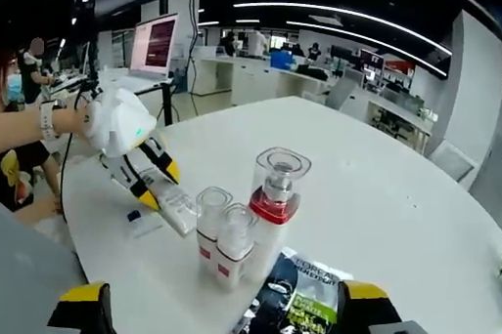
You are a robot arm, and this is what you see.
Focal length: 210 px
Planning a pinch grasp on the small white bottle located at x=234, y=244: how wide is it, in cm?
3.2
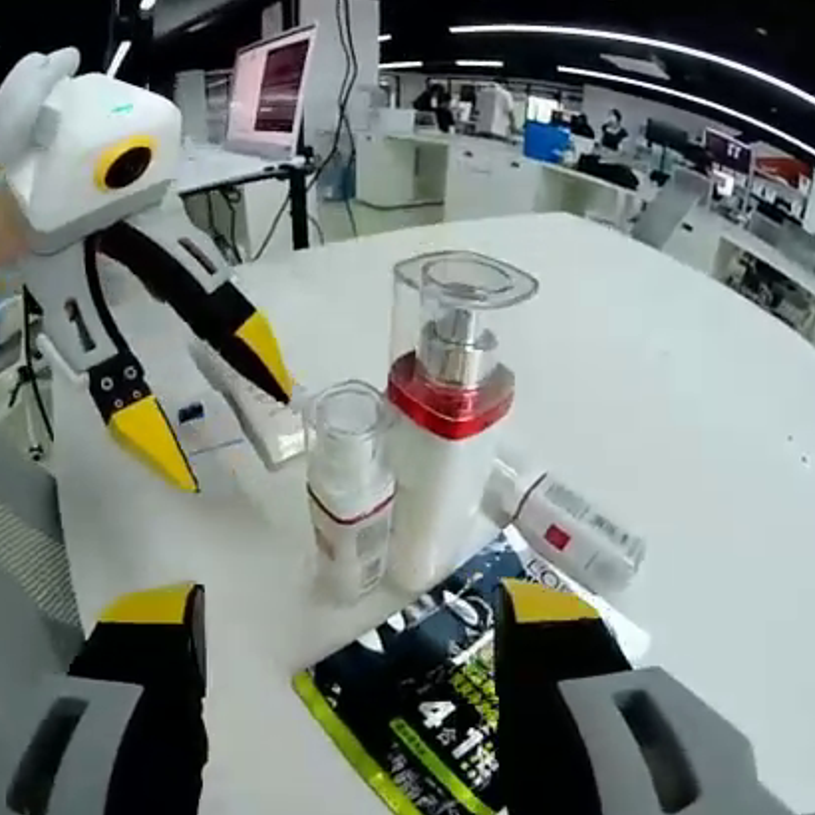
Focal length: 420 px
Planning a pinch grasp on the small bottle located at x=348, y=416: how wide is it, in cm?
3.2
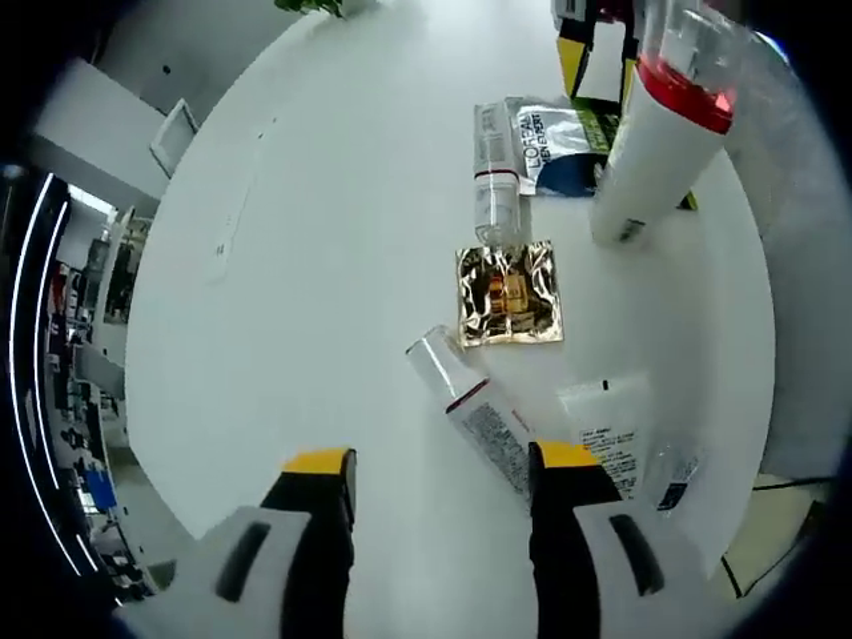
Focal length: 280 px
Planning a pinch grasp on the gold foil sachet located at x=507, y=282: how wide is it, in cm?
6.2
